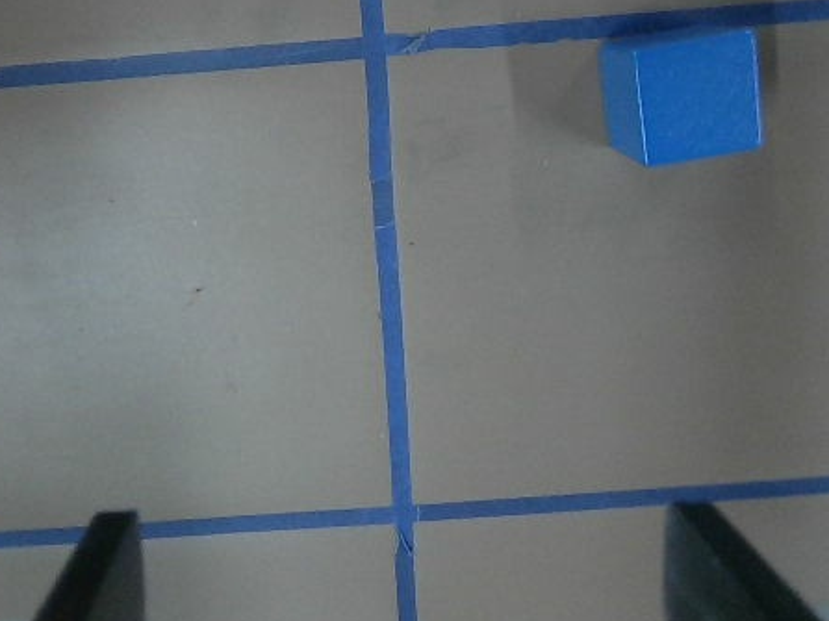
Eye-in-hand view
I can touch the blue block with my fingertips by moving 12.4 cm to the right, 8.7 cm up and 19.4 cm forward.
